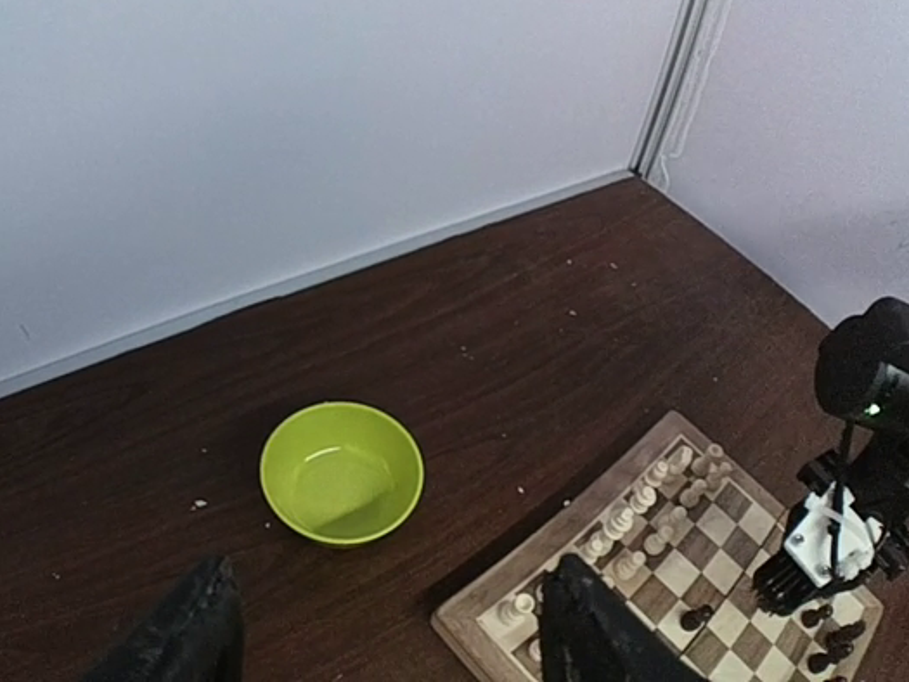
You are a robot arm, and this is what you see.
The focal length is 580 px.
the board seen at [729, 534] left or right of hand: right
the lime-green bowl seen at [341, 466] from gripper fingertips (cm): 35.0
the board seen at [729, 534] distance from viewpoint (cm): 38.6
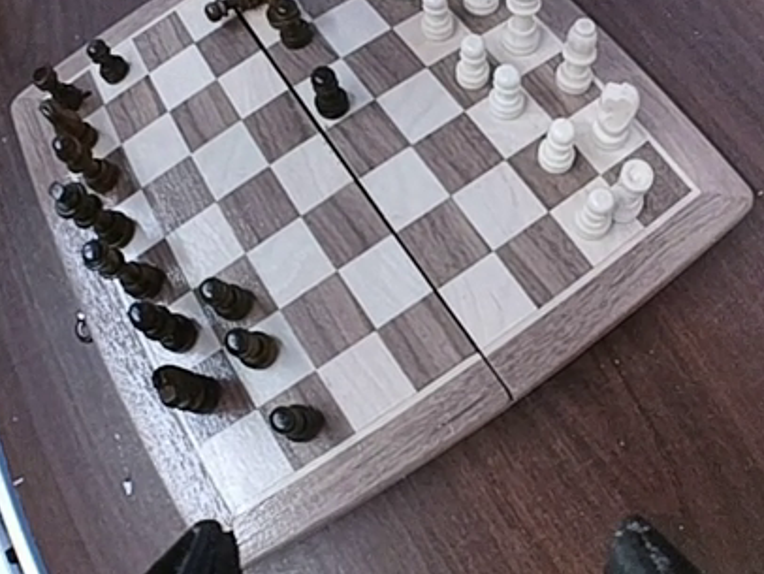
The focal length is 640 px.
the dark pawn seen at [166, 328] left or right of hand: left
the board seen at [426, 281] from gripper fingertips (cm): 17.1
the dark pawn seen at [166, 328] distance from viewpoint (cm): 24.0
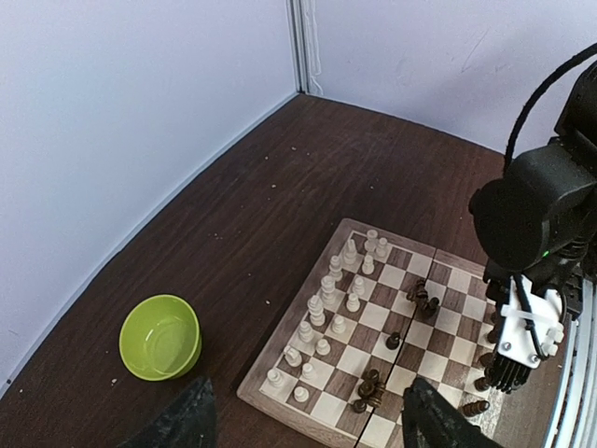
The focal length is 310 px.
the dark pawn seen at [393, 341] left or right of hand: right
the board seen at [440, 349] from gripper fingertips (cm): 29.2
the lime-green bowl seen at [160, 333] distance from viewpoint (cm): 37.8
